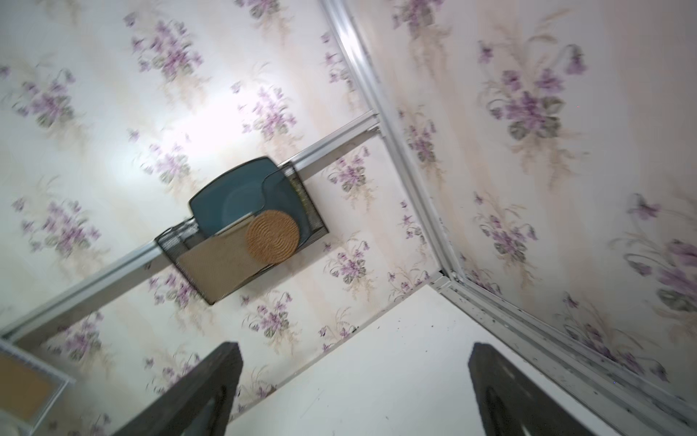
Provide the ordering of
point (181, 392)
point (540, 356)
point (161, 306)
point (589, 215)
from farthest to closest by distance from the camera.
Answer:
point (161, 306) → point (540, 356) → point (589, 215) → point (181, 392)

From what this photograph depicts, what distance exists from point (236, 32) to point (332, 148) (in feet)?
0.94

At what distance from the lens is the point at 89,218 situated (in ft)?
1.59

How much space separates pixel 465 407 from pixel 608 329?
0.21m

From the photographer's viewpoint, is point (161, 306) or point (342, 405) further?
point (161, 306)

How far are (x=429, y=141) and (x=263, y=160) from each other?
1.045ft

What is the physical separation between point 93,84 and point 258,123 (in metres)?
0.30

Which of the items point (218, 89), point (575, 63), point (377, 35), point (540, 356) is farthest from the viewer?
point (218, 89)

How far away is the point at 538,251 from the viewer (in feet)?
1.18

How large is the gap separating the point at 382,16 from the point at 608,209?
418 millimetres

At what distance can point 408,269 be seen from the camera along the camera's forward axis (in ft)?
2.11

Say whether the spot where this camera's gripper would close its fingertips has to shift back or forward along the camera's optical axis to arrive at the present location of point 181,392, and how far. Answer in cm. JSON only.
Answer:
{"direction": "back", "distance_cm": 2.6}

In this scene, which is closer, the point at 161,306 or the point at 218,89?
the point at 218,89

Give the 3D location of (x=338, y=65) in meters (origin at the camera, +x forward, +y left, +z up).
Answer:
(0.540, 0.025, 0.312)

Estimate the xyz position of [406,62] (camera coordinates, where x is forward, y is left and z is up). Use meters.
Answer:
(0.425, -0.098, 0.250)

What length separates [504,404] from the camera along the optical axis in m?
0.08

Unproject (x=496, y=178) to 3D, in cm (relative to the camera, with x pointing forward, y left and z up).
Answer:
(36.7, -21.9, 5.3)

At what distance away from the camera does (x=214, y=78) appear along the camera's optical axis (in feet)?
1.63

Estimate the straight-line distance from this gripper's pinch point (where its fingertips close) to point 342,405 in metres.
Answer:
0.40

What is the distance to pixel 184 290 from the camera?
21.40 inches

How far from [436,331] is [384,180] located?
0.33 m

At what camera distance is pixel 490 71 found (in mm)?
291

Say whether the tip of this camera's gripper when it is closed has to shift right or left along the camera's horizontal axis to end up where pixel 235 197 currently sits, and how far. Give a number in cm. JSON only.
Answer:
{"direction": "left", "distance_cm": 21.3}

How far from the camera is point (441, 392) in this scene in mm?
346

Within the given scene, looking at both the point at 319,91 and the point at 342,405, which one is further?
the point at 319,91

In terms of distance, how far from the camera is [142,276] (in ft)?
1.72

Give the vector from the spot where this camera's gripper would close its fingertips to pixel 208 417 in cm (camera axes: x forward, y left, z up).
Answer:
(-1.4, 4.8, -1.2)
